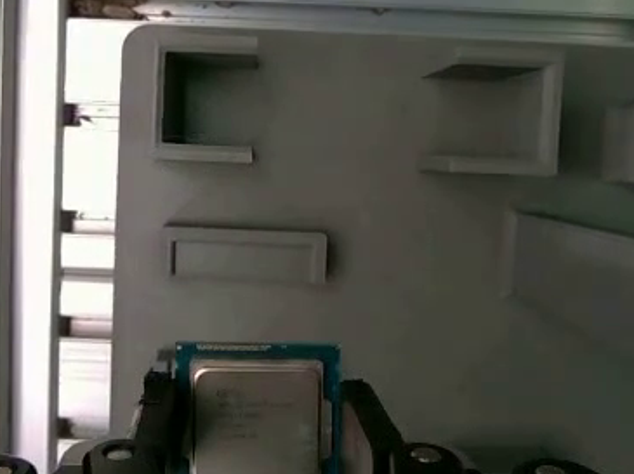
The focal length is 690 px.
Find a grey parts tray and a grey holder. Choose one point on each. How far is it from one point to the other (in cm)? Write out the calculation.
Grey parts tray: pixel (325, 238), depth: about 23.9 cm
Grey holder: pixel (499, 96), depth: about 24.3 cm
Gap in the image plane: about 8.0 cm
Depth gap = 24.3 - 23.9 = 0.4 cm
Total distance = sqrt(gap in the image plane^2 + depth gap^2) = sqrt(8.0^2 + 0.4^2) = 8.0 cm
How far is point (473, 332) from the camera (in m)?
0.252
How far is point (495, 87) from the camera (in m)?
0.245
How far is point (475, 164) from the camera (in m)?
0.212
